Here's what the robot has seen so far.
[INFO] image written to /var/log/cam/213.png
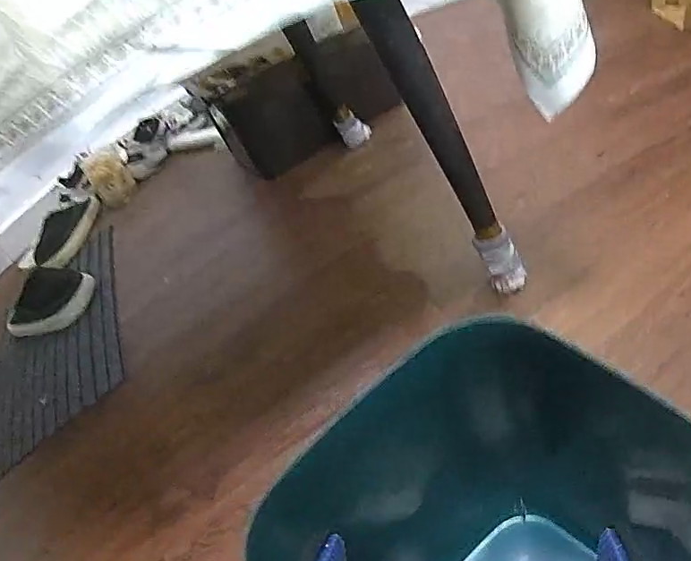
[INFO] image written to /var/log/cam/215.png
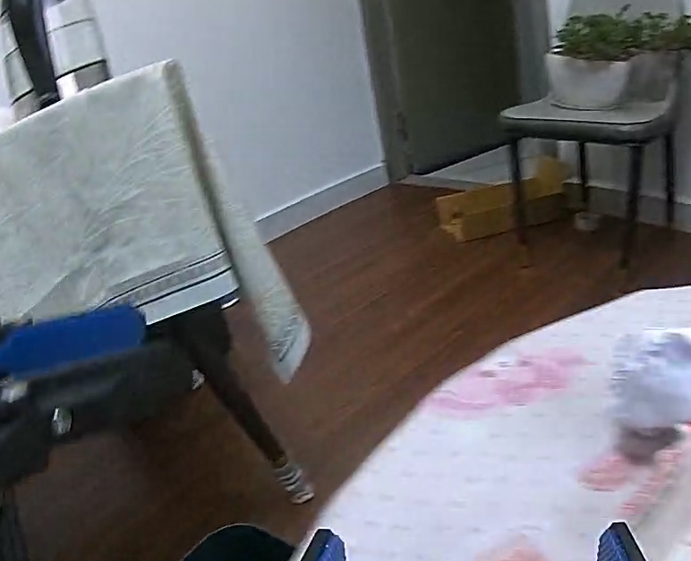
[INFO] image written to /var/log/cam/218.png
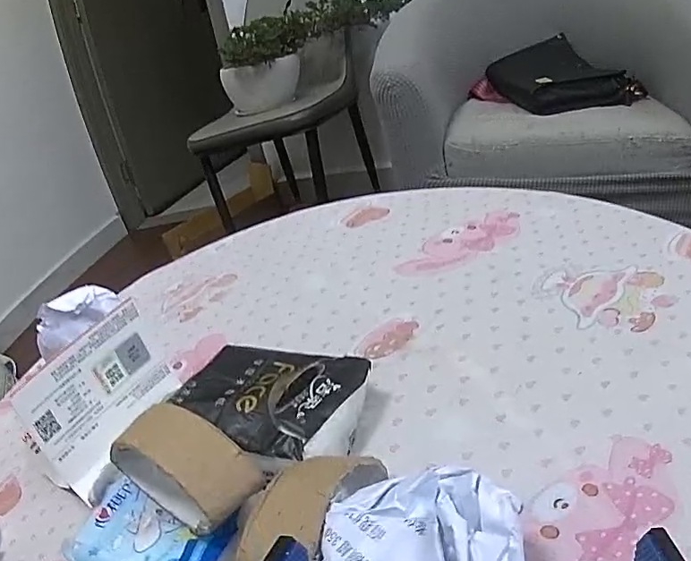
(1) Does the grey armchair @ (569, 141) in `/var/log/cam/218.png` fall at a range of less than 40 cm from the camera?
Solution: No.
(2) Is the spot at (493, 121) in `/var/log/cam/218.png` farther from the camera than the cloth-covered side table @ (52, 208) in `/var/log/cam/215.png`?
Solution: Yes.
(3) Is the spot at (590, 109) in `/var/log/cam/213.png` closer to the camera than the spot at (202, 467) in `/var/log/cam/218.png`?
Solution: No.
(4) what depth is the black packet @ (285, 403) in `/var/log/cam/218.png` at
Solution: 19 cm.
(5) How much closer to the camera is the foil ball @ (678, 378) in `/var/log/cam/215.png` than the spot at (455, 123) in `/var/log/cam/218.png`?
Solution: 92 cm.
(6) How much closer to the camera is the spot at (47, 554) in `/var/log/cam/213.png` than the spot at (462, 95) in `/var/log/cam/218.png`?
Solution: 56 cm.
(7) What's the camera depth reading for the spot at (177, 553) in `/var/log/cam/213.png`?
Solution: 60 cm.
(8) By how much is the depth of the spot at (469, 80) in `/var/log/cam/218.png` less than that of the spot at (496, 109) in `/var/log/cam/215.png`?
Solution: 144 cm.
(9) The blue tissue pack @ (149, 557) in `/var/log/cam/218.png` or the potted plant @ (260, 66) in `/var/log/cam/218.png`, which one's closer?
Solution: The blue tissue pack.
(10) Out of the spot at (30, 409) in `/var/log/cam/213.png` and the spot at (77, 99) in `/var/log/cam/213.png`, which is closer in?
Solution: The spot at (77, 99) in `/var/log/cam/213.png`.
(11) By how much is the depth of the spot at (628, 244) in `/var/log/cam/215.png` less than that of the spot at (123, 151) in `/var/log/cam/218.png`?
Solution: 115 cm.
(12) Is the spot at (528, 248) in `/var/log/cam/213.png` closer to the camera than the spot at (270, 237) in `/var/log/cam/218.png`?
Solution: No.
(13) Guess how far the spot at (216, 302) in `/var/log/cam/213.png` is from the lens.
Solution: 90 cm.
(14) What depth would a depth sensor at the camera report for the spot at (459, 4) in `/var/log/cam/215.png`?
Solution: 239 cm.
